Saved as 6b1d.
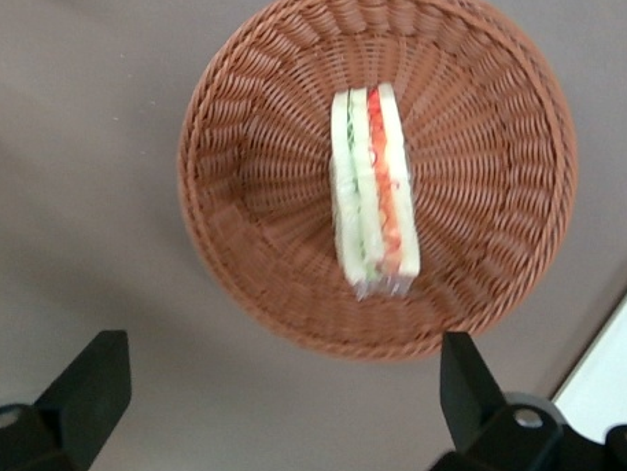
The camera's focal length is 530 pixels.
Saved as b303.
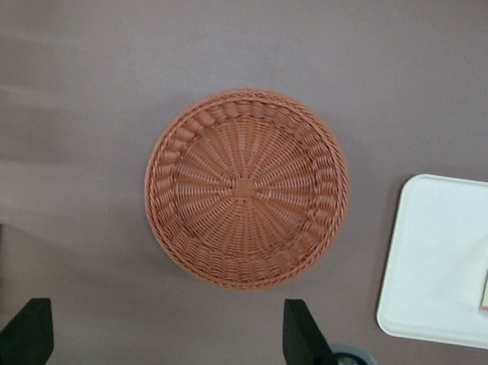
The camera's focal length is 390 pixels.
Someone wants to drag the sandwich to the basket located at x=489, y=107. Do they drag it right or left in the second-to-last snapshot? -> Right
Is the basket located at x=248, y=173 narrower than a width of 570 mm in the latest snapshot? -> Yes
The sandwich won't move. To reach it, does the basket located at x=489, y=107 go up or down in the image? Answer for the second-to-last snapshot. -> Down
